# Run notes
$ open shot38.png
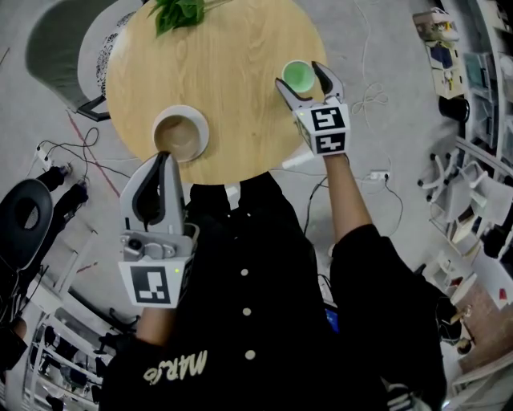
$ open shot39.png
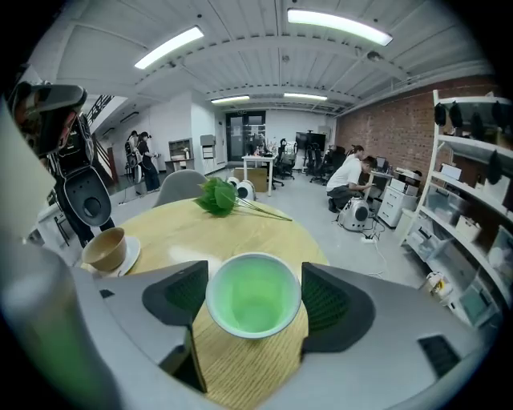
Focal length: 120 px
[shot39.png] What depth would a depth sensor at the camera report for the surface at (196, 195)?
75 cm
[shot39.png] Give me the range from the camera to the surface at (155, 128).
305 cm
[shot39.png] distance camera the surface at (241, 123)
478 cm
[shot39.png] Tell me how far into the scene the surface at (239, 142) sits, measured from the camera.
514 cm
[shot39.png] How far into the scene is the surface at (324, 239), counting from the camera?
132 cm
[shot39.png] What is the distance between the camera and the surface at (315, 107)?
376 cm
